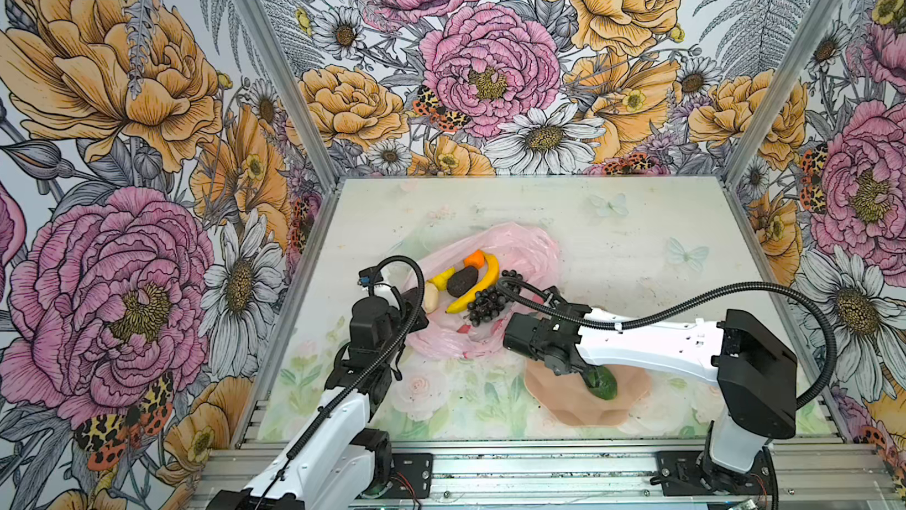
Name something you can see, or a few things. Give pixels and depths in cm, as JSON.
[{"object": "dark brown fake fruit", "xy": [459, 281], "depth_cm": 95.6}, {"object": "yellow fake lemon", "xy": [441, 280], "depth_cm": 95.7}]
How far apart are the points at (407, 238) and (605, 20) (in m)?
0.71
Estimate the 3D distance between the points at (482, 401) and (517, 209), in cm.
51.9
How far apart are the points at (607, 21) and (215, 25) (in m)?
0.79
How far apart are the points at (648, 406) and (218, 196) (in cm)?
92.9
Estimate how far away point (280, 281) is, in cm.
102.5
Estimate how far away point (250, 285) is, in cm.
89.7
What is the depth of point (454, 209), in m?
1.16
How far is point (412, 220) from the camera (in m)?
1.16
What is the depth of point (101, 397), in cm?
57.7
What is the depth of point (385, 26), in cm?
93.5
